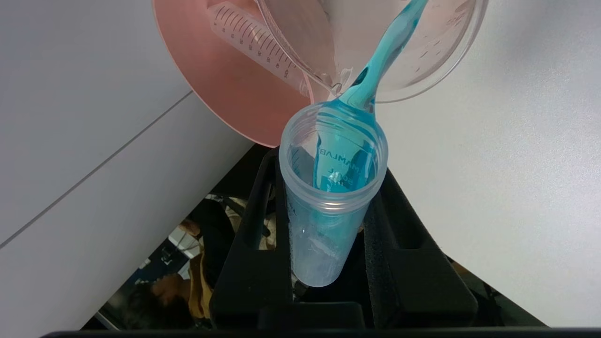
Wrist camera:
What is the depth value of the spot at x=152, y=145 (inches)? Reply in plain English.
Relative to the camera, the spot at x=152, y=145 sits at a depth of 16.8 in.
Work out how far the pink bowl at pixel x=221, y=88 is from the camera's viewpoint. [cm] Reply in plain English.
The distance between the lens and the pink bowl at pixel x=221, y=88 is 28.5 cm.
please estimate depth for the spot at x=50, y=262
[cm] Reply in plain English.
The depth of the spot at x=50, y=262 is 38.4 cm.
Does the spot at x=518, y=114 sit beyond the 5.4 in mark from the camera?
yes
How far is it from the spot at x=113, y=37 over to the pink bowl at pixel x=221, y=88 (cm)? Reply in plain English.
The real-world distance between the spot at x=113, y=37 and the pink bowl at pixel x=221, y=88 is approximately 11.1 cm.
